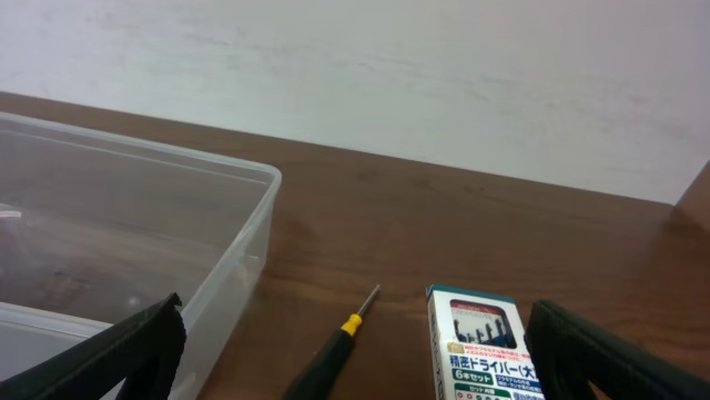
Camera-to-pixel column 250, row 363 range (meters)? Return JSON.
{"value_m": 0.264}
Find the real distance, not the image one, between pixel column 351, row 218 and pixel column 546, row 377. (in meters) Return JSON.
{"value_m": 0.363}
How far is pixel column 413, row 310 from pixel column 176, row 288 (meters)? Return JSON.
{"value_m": 0.210}
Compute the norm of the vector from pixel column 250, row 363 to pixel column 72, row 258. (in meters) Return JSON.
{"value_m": 0.197}
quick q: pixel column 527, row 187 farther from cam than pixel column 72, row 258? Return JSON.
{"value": true}
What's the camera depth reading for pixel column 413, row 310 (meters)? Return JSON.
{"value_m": 0.331}
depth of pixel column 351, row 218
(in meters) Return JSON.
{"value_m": 0.445}
